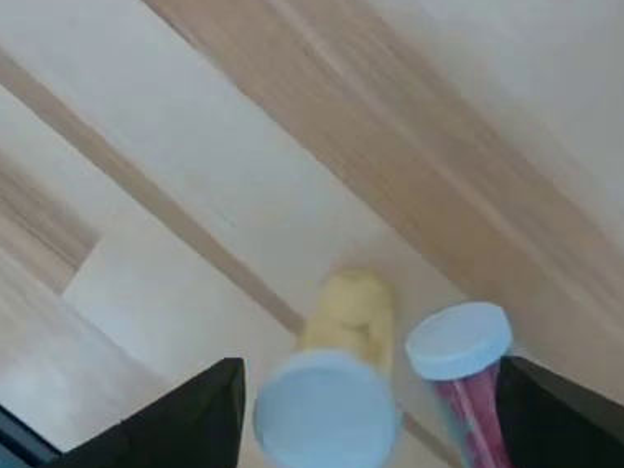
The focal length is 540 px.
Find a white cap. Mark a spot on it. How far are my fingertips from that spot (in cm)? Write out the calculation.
Where the fingertips would meet: pixel (376, 379), depth: about 10.9 cm
White cap: pixel (460, 341), depth: about 12.9 cm
Forward = object depth - fingertip depth = 12.9 - 10.9 = 2.0 cm
Right of the fingertips: about 2.2 cm
Down from the fingertips: about -0.6 cm
Total distance = sqrt(forward^2 + right^2 + down^2) = sqrt(2.0^2 + 2.2^2 + (-0.6)^2) = 3.0 cm
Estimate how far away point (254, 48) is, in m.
0.13
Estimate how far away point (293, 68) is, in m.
0.13
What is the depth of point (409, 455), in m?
0.17
